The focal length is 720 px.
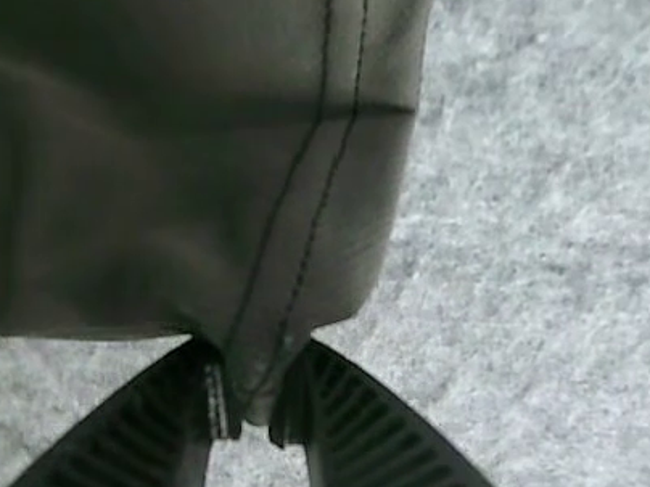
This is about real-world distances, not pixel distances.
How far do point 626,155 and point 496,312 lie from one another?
0.043 meters

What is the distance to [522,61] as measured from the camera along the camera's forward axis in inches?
5.68

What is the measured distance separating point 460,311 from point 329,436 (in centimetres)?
6.4

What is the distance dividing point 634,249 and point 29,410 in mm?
140

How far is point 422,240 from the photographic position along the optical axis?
155 mm

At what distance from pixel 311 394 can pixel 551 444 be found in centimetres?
8.0

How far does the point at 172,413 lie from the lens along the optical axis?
4.15 inches

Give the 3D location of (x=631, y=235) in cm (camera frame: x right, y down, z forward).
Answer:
(6.6, -0.2, 15.3)

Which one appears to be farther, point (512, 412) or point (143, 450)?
point (512, 412)

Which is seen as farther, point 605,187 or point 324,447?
point 605,187

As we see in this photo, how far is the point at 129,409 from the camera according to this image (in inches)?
4.06

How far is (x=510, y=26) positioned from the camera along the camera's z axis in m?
0.142

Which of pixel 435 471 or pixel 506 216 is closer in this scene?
pixel 435 471

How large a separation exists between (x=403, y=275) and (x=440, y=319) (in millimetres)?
13

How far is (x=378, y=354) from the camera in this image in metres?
0.163

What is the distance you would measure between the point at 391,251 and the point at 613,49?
0.061 meters

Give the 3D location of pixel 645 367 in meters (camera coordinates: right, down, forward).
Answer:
(0.072, 0.028, 0.162)

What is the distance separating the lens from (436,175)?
151 mm

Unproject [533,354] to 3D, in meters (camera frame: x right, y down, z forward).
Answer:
(0.047, 0.025, 0.162)

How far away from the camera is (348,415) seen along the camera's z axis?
108 millimetres

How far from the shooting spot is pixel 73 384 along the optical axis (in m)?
0.167
